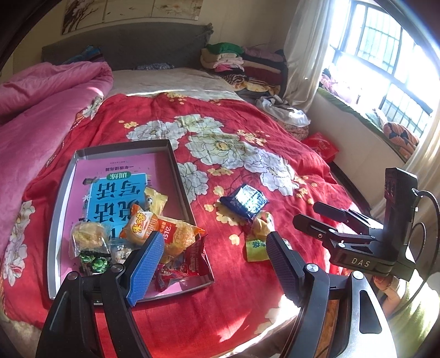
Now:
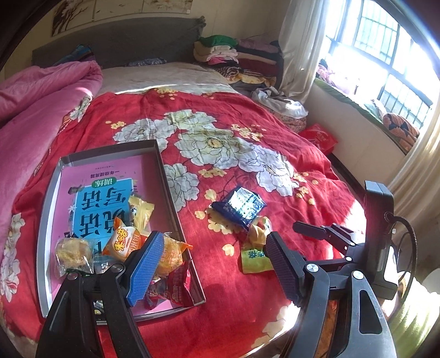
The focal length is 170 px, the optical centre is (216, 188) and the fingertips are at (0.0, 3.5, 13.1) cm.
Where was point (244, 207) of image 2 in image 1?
[249, 202]
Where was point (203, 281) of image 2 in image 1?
[211, 266]
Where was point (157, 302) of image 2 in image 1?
[169, 283]
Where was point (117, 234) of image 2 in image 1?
[135, 217]
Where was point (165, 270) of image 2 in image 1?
[180, 250]
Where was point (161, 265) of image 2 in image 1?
[176, 246]
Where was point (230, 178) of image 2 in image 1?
[236, 177]
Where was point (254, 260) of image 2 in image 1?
[258, 250]
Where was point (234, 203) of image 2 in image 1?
[240, 198]
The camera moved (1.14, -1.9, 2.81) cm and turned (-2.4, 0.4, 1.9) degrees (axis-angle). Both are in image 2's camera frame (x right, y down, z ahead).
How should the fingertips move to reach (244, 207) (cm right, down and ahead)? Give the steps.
In image 1: (249, 202)
Lens distortion: small
Corrected for the turn = (249, 202) rotated by (2.4, -0.4, -1.9) degrees = (248, 194)
Parallax in y = 194 - 207 = -13 px
Pixels from centre = 194 - 188 = 6 px
Depth = (focal length × move down - pixels from centre × move ahead) / parallax = (170 × (-1.9) - 6 × 2.81) / (-13) = (-323 - 16.86) / (-13) = -339.86 / (-13) = 26.1 cm
Right of the camera = (x - centre x) × depth / focal length = (244 - 216) × 26.1 / 170 = 4.3 cm
Down from the camera = (y - centre y) × depth / focal length = (207 - 188) × 26.1 / 170 = 2.9 cm
From the fingertips = (right, down, depth) - fingertips = (4.3, 2.9, 26.1) - (0.0, 3.5, 13.1) = (4.3, -0.6, 13.0) cm
Between the fingers? no
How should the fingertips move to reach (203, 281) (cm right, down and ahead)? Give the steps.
In image 1: (211, 266)
Lens distortion: too large to triangulate
Estimated depth ≈ 19.4 cm
Right of the camera ≈ -1.7 cm
Down from the camera ≈ 11.9 cm
From the fingertips = (right, down, depth) - fingertips = (-1.7, 11.9, 19.4) - (0.0, 3.5, 13.1) = (-1.7, 8.4, 6.3) cm
Between the fingers? no
